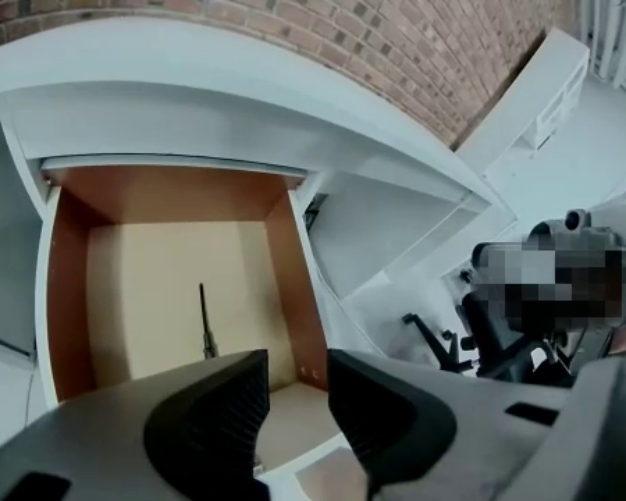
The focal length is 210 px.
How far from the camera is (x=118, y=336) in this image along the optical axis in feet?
0.625

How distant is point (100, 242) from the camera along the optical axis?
0.683 ft

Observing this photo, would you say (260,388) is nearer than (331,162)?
Yes

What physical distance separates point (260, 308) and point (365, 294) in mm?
876

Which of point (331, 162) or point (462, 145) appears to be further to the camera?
point (462, 145)

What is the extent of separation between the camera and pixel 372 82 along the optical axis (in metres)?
0.707

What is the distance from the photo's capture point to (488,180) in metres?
1.164

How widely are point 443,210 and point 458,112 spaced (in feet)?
3.185

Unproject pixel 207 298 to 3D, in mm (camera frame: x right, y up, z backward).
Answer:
(-146, -68, -270)

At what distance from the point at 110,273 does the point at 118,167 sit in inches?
5.92

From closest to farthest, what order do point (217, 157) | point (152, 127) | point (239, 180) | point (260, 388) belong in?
point (260, 388)
point (152, 127)
point (217, 157)
point (239, 180)

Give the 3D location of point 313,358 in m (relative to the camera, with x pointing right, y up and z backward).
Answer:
(0.002, -0.141, -0.259)

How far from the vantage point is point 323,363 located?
0.244 m

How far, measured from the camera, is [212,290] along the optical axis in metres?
0.277

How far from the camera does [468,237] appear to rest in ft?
4.153

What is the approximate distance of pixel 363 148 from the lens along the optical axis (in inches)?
9.83

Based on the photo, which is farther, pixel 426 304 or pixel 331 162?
pixel 426 304

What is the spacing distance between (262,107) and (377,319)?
3.577 feet

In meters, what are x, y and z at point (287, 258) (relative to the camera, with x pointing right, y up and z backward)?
(-0.036, -0.011, -0.294)

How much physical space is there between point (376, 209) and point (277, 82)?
0.756 metres

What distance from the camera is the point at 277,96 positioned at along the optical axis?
102 millimetres

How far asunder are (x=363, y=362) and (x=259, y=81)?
0.148 meters

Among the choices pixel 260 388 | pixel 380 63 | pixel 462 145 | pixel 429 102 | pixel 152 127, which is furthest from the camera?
pixel 462 145
